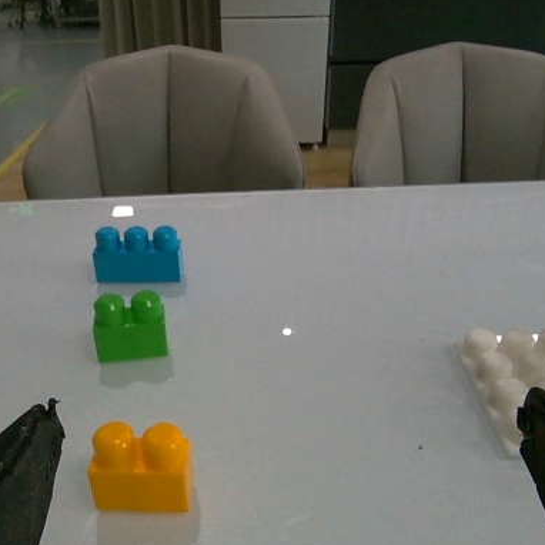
How far away is the yellow block from the hand's fingertips? Round it. Tell me briefly. 29 cm, roughly.
